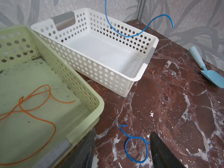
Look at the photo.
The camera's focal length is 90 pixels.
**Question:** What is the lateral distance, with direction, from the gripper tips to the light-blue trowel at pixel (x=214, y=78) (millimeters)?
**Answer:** Right 347 mm.

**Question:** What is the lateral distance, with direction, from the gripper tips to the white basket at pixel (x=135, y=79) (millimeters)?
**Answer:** Right 27 mm.

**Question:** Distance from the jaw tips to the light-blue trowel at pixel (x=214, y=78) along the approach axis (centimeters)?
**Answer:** 25.6 cm.

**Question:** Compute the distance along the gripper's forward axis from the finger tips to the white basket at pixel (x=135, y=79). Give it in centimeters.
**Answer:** 11.0 cm.

